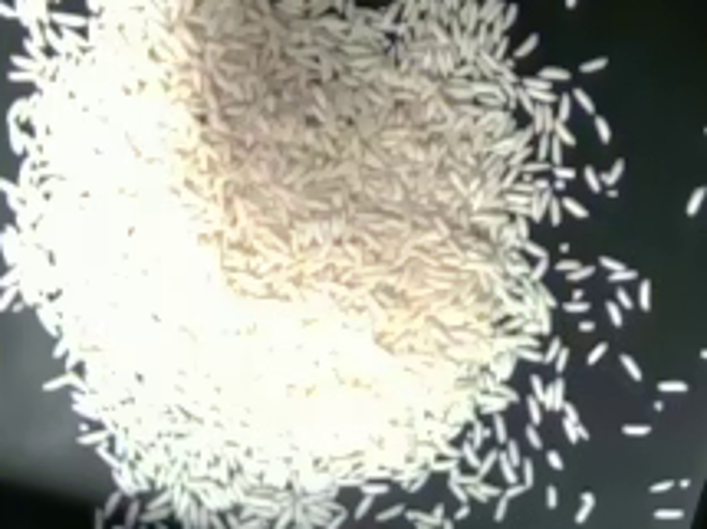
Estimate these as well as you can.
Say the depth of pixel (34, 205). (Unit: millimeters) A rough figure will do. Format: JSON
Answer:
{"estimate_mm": 230}
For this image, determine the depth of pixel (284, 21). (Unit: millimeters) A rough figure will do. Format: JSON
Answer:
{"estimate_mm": 228}
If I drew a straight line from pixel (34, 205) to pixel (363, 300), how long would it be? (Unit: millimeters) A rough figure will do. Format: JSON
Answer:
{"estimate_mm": 71}
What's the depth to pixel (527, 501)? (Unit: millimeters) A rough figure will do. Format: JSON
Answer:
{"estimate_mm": 244}
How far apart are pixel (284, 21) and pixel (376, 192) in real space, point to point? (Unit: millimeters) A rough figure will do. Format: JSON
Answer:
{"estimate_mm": 41}
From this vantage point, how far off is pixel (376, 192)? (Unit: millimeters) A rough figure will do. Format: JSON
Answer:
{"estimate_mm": 233}
